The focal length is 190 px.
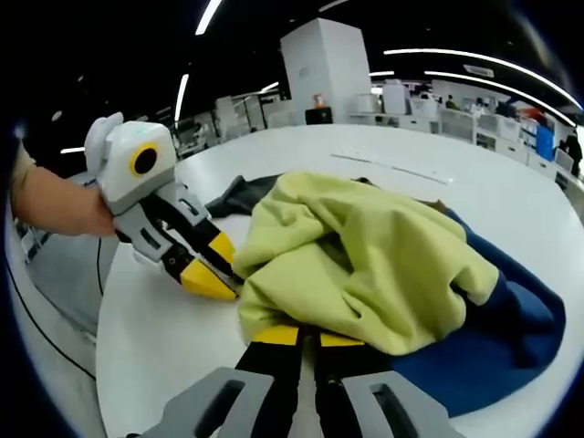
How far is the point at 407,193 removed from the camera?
0.235 meters

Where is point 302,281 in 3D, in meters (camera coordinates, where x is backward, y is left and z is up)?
(-0.111, -0.001, -0.028)

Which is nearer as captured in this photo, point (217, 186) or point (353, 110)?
point (217, 186)

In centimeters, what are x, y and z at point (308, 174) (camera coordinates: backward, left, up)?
(-24.8, -1.0, 7.8)

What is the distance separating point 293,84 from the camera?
102.70 inches

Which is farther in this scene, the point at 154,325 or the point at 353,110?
the point at 353,110

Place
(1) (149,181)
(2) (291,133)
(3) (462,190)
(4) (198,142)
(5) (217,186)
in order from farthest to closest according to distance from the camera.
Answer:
(4) (198,142) → (2) (291,133) → (5) (217,186) → (3) (462,190) → (1) (149,181)

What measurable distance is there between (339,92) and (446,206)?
284.5 cm

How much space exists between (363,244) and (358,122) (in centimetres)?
302.8

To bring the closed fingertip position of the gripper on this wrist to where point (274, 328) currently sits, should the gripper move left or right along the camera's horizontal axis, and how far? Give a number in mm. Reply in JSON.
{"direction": "left", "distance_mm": 26}

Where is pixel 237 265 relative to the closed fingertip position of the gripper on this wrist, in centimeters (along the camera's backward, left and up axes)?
(-1.0, 5.9, 3.2)

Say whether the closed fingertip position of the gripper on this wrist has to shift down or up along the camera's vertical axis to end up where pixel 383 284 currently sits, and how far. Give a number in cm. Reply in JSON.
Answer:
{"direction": "up", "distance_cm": 3.0}

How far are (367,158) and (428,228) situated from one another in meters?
0.353

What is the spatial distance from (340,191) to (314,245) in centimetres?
9.5

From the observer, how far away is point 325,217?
0.154 meters

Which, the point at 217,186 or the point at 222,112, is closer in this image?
the point at 217,186

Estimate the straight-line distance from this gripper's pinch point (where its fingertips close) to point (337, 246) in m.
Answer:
0.055

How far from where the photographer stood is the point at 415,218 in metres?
0.085

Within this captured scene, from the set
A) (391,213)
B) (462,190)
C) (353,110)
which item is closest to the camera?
(391,213)

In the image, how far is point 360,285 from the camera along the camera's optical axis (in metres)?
0.098

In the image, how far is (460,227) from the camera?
0.117m

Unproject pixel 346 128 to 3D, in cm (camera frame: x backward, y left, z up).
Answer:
(-84.7, -22.3, 52.5)

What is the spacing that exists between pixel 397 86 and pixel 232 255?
246.9 cm

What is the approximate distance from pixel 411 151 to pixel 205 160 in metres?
0.940

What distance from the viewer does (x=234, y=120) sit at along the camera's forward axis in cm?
446.2

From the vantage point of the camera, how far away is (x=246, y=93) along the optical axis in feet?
13.572

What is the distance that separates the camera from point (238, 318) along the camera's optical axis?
132 millimetres
